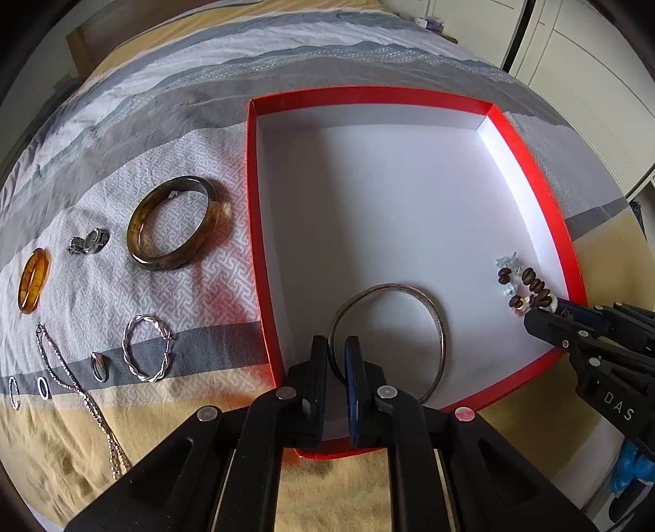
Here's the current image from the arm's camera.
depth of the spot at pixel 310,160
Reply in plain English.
0.166 meters or so.
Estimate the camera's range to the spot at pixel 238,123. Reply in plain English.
0.190 meters.
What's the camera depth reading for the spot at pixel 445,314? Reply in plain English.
Maybe 0.136 meters.
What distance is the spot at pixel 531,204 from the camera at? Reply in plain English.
About 0.151 meters.
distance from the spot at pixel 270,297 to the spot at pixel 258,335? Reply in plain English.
I get 0.026 meters.
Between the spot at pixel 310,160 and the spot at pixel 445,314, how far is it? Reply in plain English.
It's about 0.136 meters.
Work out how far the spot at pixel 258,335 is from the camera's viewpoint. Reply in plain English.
The depth is 0.125 meters.
